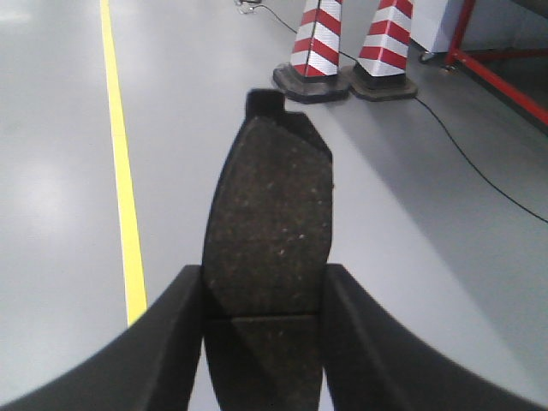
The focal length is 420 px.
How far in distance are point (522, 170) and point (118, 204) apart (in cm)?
170.7

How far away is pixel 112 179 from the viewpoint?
1.619m

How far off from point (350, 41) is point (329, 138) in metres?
1.209

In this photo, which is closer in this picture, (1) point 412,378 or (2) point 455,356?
(1) point 412,378

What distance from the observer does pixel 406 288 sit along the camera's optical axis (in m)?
1.349

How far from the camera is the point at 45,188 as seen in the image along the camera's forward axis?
1556 millimetres

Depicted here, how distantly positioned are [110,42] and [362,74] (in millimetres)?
1478

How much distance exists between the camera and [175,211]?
151.6 centimetres

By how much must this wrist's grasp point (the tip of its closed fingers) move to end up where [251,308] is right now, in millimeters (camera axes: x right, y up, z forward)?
(-4, -10, 18)

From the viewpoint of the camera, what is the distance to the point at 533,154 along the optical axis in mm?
1980

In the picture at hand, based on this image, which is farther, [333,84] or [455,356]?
[333,84]

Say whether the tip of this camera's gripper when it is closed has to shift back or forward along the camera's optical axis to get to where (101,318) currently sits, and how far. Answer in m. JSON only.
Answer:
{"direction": "forward", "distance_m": 1.072}

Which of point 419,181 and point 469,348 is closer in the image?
point 469,348

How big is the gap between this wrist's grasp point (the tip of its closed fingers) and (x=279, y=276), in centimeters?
1.5

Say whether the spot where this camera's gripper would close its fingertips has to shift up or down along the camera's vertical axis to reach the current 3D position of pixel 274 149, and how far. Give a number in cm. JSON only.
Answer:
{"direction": "up", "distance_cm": 4.1}

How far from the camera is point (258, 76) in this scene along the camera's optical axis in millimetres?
2345

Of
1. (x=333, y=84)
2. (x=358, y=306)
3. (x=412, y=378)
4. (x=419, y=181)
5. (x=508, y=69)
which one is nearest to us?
(x=412, y=378)

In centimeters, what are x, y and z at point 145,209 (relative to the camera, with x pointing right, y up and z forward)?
(-42.2, -8.0, 151.3)

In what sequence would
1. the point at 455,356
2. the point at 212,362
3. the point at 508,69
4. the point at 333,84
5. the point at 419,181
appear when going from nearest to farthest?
the point at 212,362 < the point at 455,356 < the point at 419,181 < the point at 333,84 < the point at 508,69

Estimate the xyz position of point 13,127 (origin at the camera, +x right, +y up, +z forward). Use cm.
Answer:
(-107.2, 25.6, 182.0)

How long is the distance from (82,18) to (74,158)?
58.49 inches

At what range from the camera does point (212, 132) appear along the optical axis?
1901 mm

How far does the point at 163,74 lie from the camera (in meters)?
2.267

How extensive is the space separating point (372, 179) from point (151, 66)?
4.481ft

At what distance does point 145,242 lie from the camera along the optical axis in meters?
1.401

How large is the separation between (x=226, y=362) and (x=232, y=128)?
1.818m

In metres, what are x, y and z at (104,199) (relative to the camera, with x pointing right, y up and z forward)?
(-0.577, -0.047, 1.537)
